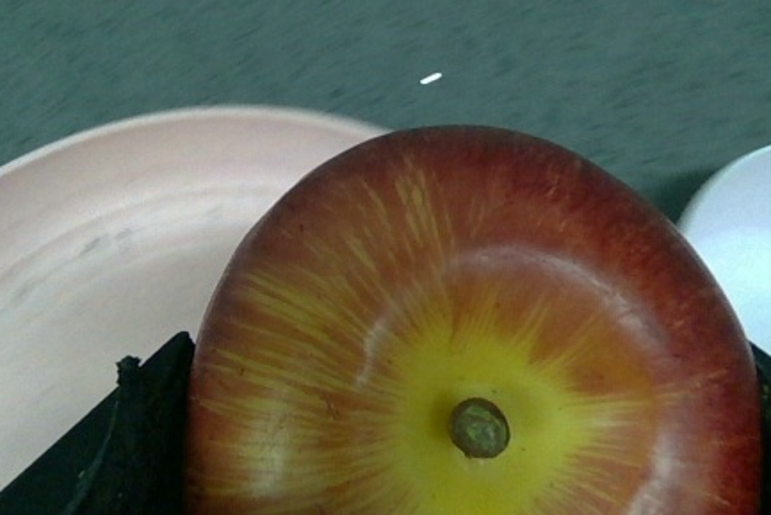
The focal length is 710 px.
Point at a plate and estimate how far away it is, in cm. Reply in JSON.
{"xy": [81, 253], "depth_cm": 19.6}
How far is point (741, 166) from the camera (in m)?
0.197
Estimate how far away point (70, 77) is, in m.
0.231
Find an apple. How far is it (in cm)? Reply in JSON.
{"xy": [472, 428], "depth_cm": 7.4}
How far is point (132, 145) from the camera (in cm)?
19.5
